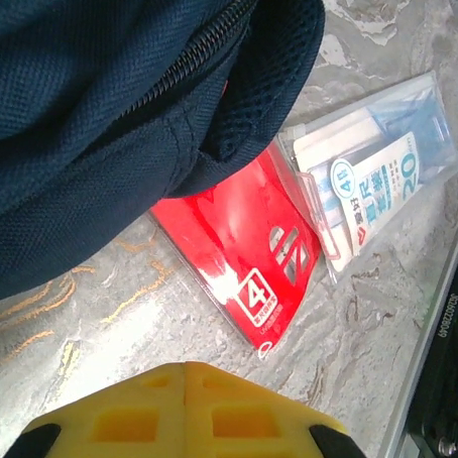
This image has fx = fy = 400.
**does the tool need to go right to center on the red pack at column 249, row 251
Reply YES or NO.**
YES

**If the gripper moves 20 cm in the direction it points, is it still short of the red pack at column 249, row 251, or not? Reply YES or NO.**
NO

